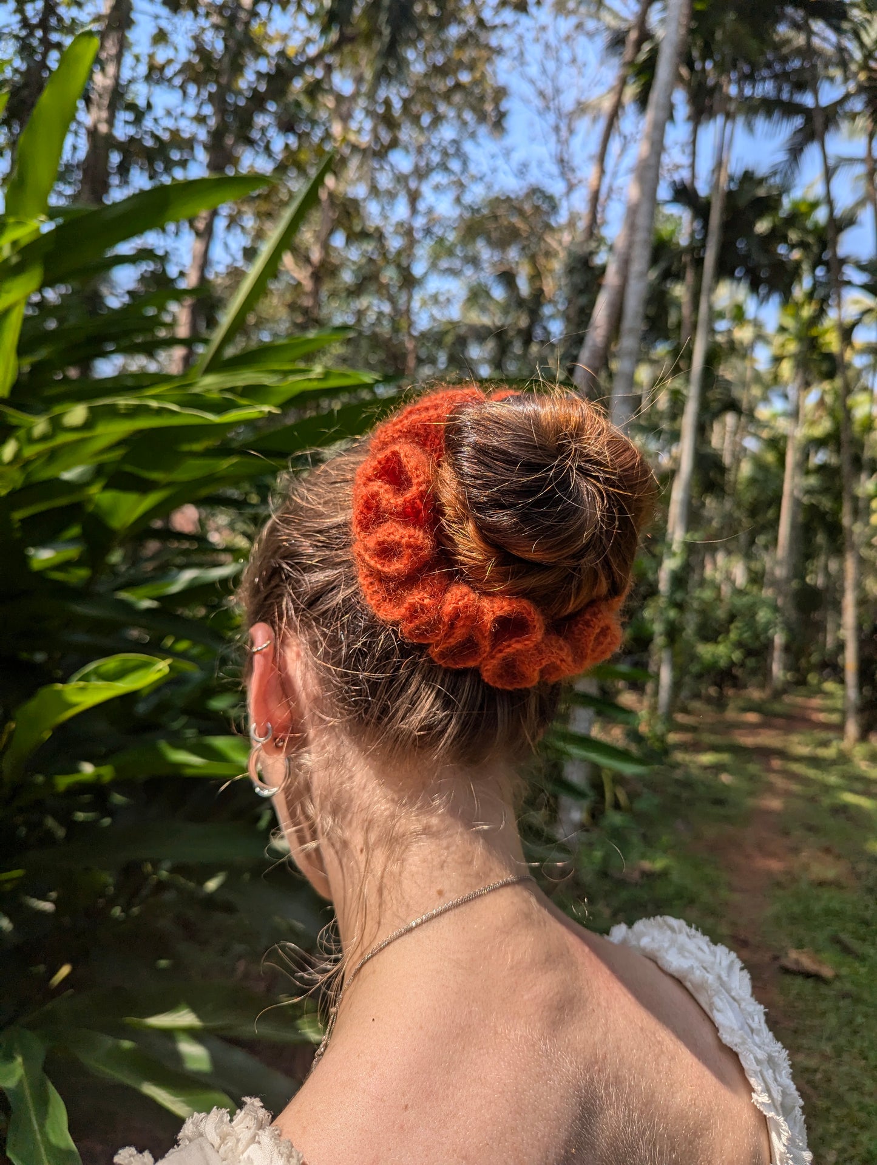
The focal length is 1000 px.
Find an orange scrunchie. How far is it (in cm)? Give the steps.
Position in the image: (432, 579)
Opposite edges: (369, 446), (548, 682)
Span in the image = sqrt((548 - 369)^2 + (682 - 446)^2) = 296 px
Real span: about 12.8 cm
Distance = focal length * real span / span in the image = 1000 * 12.8 / 296 = 43.2 cm
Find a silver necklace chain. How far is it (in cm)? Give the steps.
Position in the image: (409, 930)
Opposite edges: (311, 1067), (530, 874)
Span in the image = sqrt((530 - 311)^2 + (1067 - 874)^2) = 292 px
Real span: about 12.7 cm
Distance = focal length * real span / span in the image = 1000 * 12.7 / 292 = 43.5 cm
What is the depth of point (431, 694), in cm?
44.3
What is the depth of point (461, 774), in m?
0.455
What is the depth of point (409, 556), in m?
0.425
